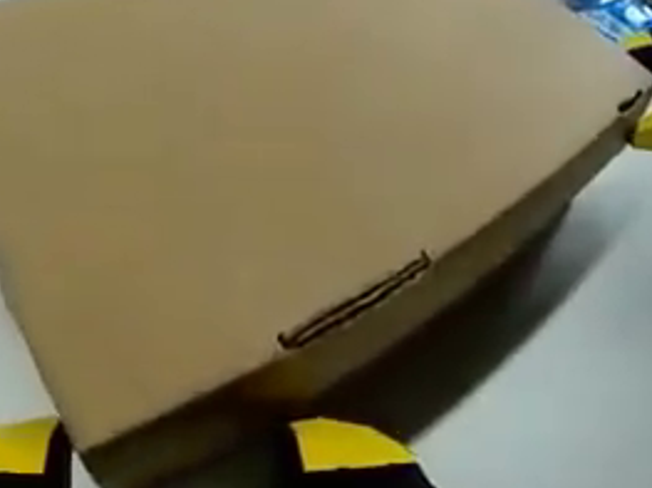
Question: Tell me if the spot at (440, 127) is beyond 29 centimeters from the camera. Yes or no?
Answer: No.

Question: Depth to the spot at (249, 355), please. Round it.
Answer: The depth is 9 centimeters.

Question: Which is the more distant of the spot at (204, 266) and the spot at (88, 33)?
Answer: The spot at (88, 33) is farther.

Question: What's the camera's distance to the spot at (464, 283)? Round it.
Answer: Depth: 15 centimeters.

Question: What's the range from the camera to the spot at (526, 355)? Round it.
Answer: I'd say 22 centimeters.

